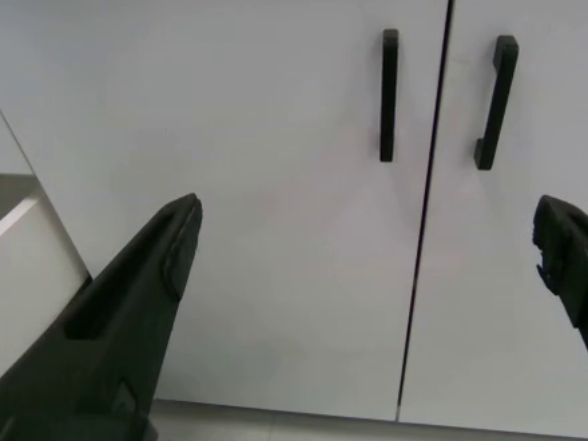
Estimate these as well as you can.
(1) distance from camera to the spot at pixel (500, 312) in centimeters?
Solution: About 51.6 centimeters from the camera.
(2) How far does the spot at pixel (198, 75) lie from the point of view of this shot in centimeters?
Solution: Roughly 37.8 centimeters.
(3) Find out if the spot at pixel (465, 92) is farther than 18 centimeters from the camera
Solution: yes
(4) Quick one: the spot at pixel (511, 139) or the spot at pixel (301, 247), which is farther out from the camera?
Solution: The spot at pixel (301, 247) is deeper.
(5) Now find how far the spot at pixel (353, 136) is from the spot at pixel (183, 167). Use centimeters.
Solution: Best guess: 17.1 centimeters.
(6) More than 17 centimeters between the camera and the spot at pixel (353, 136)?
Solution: yes
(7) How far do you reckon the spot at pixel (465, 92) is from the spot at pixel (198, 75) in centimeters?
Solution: It's about 22.6 centimeters.
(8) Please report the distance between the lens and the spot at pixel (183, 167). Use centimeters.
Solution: Close to 44.3 centimeters.
